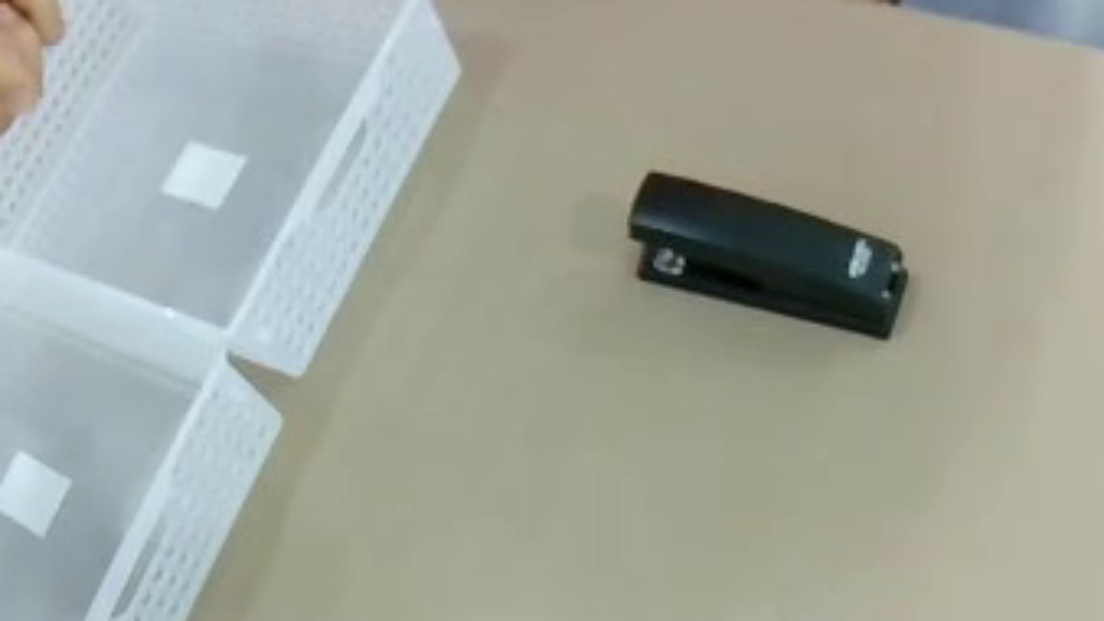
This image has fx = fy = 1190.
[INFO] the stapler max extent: 11.7 centimeters
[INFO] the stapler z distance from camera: 46.7 centimeters
